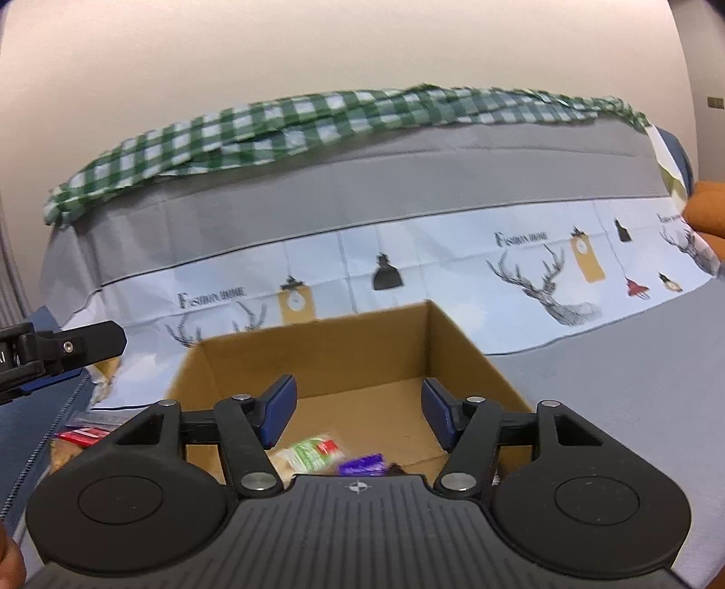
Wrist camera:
Answer this for the image: the point at <456, 409> closer to the camera than the point at <543, 156>? Answer in JSON. -> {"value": true}
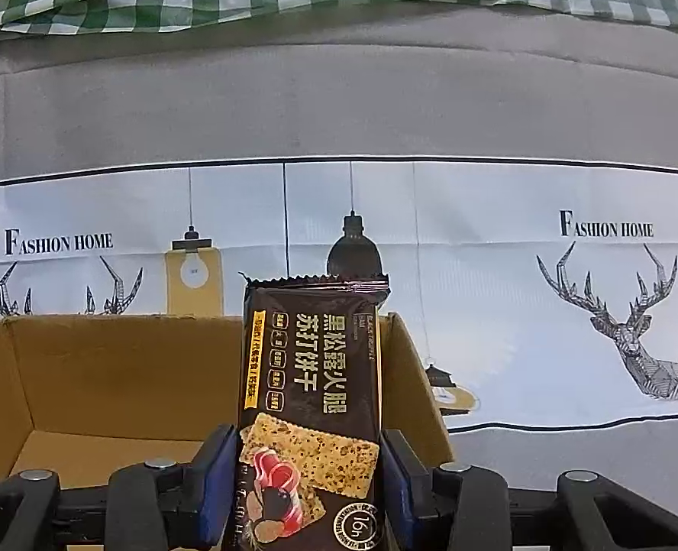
Answer this for the image: the point at <675, 337> closer to the camera than the point at <198, 416>? Answer in JSON. -> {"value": false}
